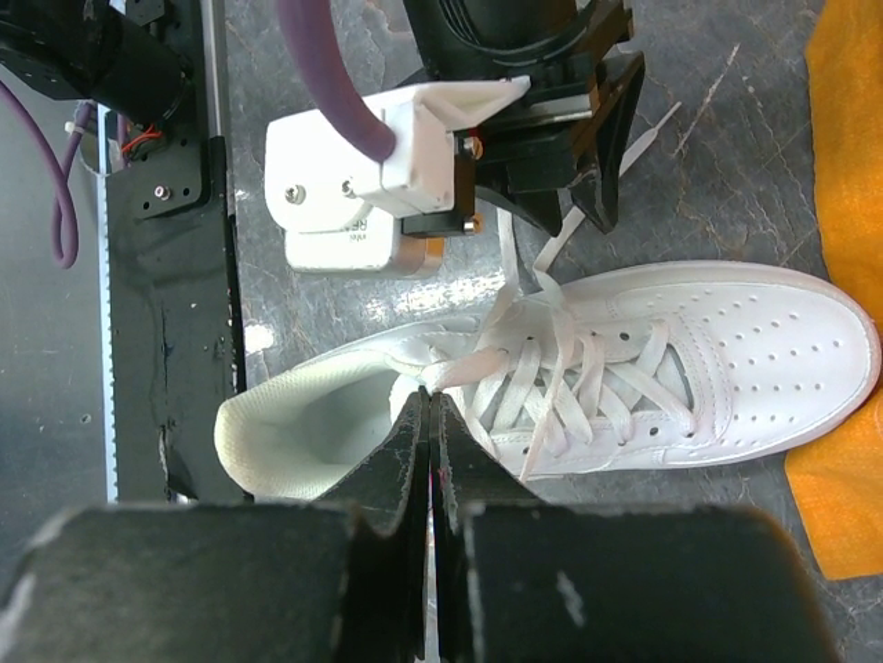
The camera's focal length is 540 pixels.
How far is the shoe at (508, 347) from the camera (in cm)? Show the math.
Physical span ~ 23.8 cm
Edges: (303, 364), (868, 318)
Apparent span = sqrt((868 - 303)**2 + (364 - 318)**2) = 567 px
Depth = focal length * physical span / apparent span = 540 * 23.8 / 567 = 22.7 cm
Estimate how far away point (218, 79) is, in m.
0.411
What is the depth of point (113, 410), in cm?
41.0
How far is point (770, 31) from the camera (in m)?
0.277
